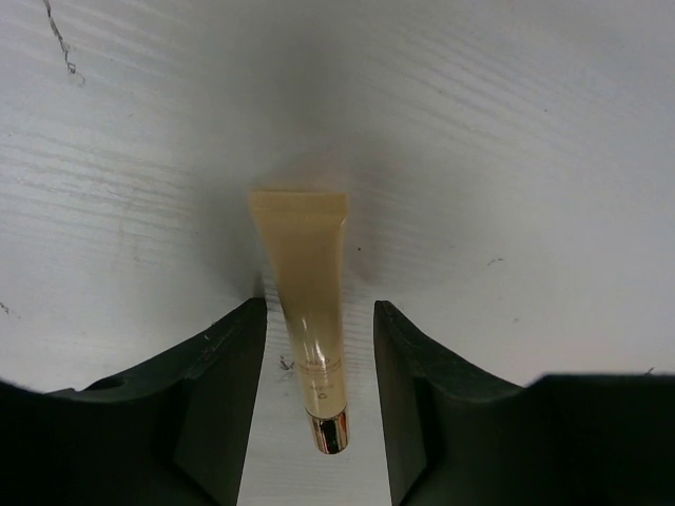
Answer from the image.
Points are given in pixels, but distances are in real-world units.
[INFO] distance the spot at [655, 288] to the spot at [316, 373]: 149 millimetres
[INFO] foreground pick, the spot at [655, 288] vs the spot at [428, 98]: The spot at [428, 98]
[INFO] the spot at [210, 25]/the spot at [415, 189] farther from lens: The spot at [415, 189]
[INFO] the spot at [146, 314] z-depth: 141 millimetres
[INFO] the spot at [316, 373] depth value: 147 millimetres
